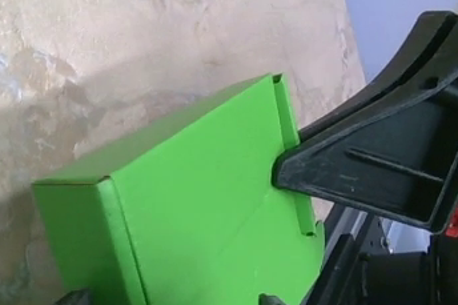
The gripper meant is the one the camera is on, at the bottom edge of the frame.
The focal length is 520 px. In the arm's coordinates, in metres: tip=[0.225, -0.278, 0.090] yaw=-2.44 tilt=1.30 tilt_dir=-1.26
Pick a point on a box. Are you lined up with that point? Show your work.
Box: at (169, 223)
Spot straight below the gripper: (158, 304)
Error right in the picture ~ 0.000 m
Error up in the picture ~ 0.025 m
Picture right, in the arm's axes = (cos(yaw), sin(yaw)) = (cos(-2.44), sin(-2.44)) = (-0.764, -0.645)
Picture up, in the arm's axes = (-sin(yaw), cos(yaw)) = (0.645, -0.764)
Move = error right * picture right + error up * picture up = 0.000 * (-0.764, -0.645) + 0.025 * (0.645, -0.764) = (0.016, -0.019) m
New position = tip + move = (0.225, -0.278) + (0.016, -0.019) = (0.241, -0.297) m
Distance to move = sqrt(0.016**2 + (-0.019)**2) = 0.025 m
Lined up (within 0.02 m)? 0.025 >= 0.02, so no
